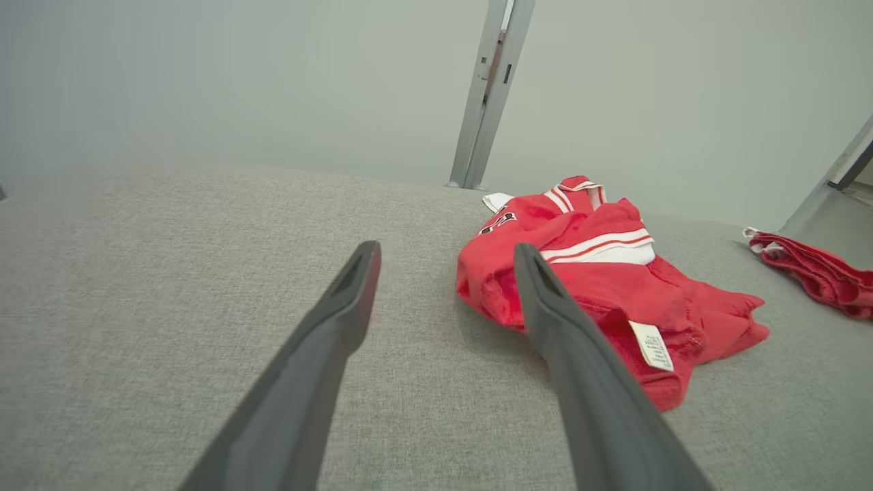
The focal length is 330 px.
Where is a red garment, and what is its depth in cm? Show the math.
Pixel: (586, 232)
Endpoints: (488, 220), (730, 355)
Apparent size = sqrt((730 - 488)^2 + (355 - 220)^2) = 277 px
True size: about 21.9 cm
Distance = focal length * true size / apparent size = 330 * 21.9 / 277 = 26.1 cm
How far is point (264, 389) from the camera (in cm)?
5.9
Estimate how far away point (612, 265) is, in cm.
24.8
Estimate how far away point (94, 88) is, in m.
0.57
